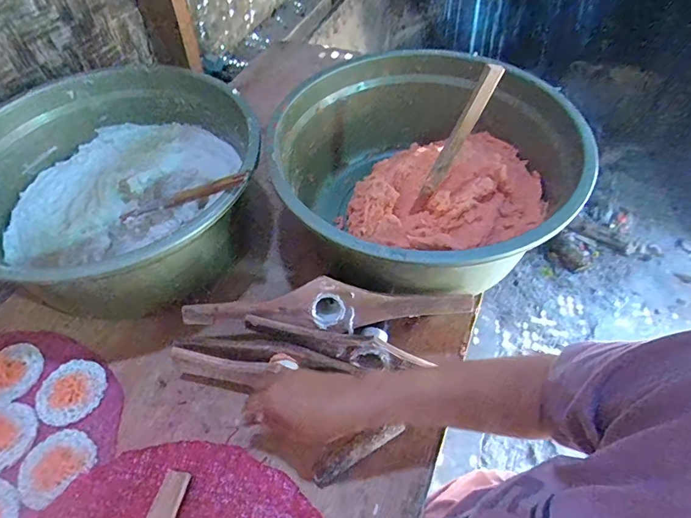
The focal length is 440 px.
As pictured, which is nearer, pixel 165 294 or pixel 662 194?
pixel 165 294

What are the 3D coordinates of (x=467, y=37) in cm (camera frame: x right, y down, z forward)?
(45.4, -82.6, 162.5)

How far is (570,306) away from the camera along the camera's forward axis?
169.1 centimetres

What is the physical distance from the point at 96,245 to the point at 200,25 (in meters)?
0.713

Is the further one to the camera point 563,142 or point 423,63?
point 423,63

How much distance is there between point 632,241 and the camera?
182.1cm

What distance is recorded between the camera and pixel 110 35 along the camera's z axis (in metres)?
0.863

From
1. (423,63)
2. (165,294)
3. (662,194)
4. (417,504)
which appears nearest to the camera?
(417,504)

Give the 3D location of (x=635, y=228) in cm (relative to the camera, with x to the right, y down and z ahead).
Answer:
(122.6, -12.7, 184.0)

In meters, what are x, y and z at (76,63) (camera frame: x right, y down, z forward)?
(-0.508, -0.369, 0.823)

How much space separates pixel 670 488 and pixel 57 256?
0.708 m

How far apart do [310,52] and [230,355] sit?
78.8 cm

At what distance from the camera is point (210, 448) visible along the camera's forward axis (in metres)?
0.505

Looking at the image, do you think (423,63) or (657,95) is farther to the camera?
(657,95)

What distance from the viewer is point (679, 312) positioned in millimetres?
1682

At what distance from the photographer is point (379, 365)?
0.535 m

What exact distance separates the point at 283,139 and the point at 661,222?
6.226 ft

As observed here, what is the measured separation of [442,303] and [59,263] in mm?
534

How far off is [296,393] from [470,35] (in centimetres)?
158.8

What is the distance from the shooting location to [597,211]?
204.1 centimetres

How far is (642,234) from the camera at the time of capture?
182.7cm

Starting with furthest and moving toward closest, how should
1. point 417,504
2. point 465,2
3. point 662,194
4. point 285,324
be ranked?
point 662,194
point 465,2
point 285,324
point 417,504

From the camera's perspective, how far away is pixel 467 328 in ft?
1.897
